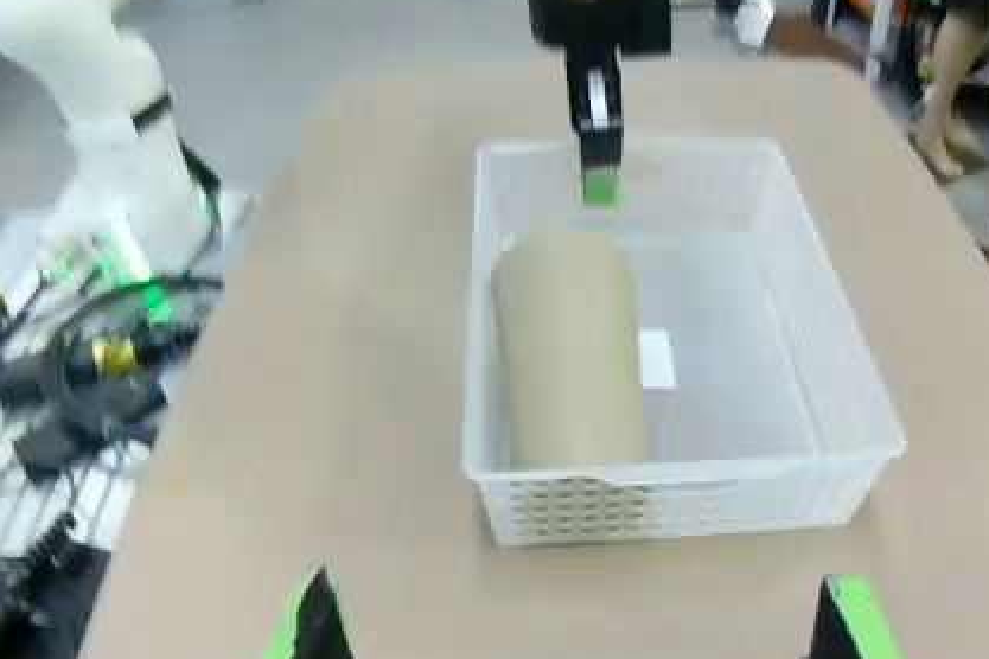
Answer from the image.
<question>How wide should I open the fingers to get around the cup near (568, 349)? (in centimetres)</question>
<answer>I'd estimate 7.5 cm.</answer>
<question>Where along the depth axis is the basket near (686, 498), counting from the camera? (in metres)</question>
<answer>Depth: 0.414 m.</answer>
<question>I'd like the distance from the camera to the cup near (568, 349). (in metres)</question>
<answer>It's 0.440 m away.</answer>
